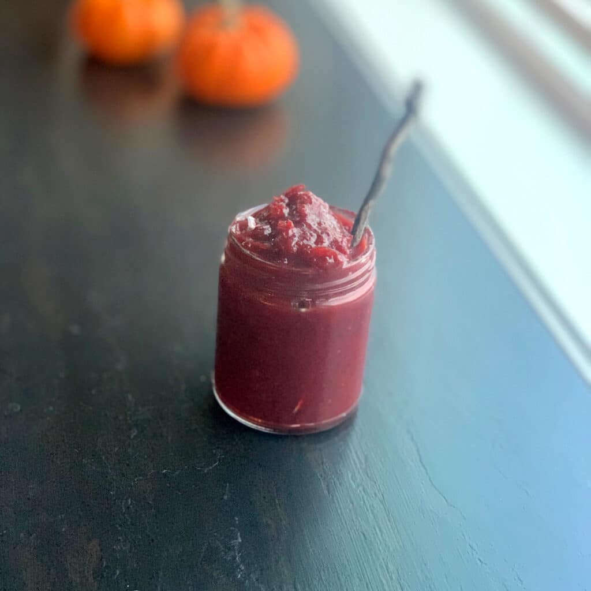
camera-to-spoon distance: 56.0 cm
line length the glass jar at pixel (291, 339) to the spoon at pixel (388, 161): 9.1 cm
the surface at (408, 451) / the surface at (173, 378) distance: 12.4 cm
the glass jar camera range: 56.4 cm
